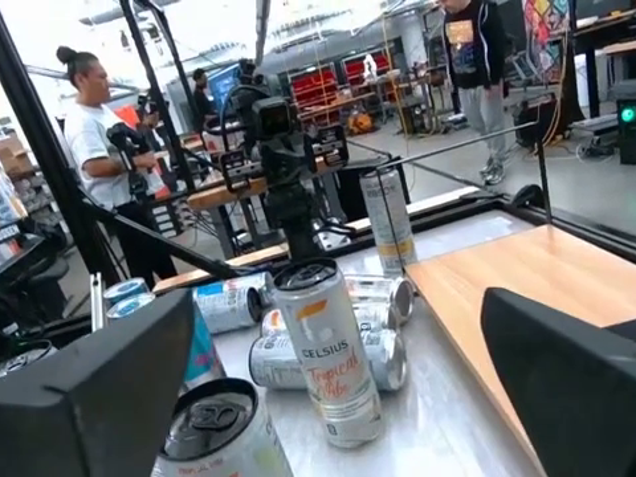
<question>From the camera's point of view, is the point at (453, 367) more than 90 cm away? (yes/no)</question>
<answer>no</answer>
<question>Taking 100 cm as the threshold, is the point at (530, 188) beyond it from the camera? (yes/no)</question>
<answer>no</answer>
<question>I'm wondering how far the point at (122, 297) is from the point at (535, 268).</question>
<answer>around 46.5 cm</answer>
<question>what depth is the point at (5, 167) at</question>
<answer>around 343.6 cm</answer>
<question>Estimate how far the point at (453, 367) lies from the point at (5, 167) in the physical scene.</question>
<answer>around 411.3 cm</answer>
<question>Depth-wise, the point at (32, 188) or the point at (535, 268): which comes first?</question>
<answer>the point at (535, 268)</answer>
